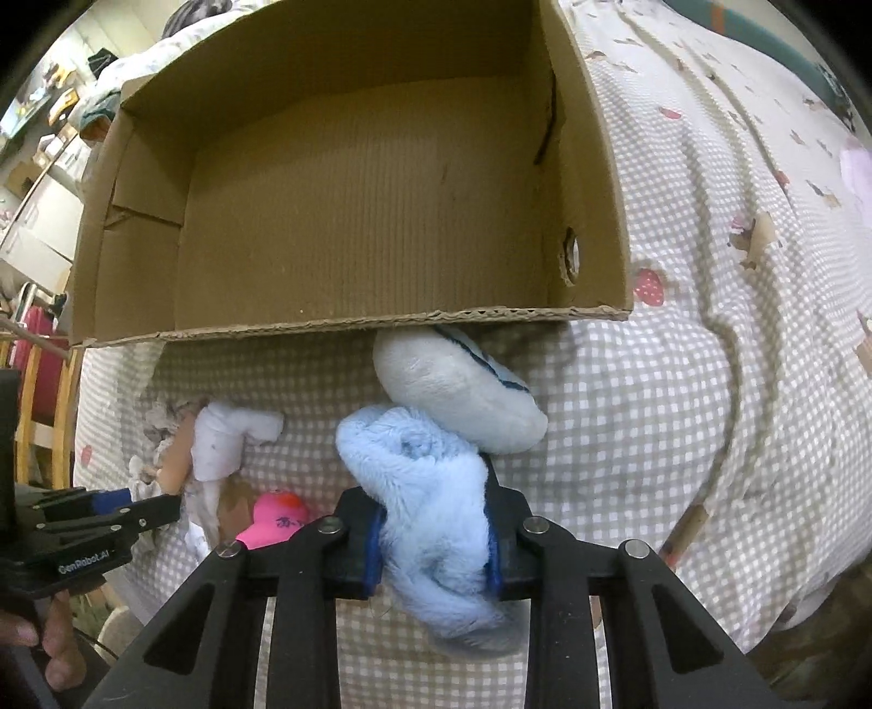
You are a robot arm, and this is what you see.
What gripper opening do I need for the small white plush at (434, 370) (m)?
0.027m.

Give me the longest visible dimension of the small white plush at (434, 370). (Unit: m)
0.065m.

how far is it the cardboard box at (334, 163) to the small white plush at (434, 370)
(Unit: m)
0.151m.

